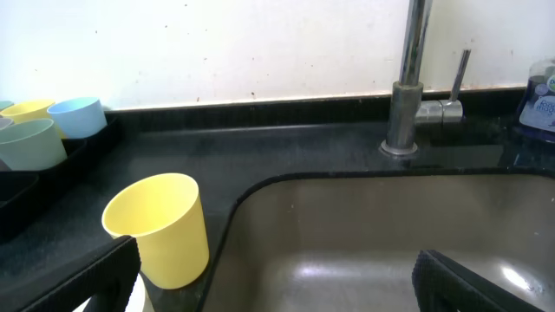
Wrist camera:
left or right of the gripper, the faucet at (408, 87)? Right.
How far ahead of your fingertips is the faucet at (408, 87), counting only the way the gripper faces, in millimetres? 285 millimetres.
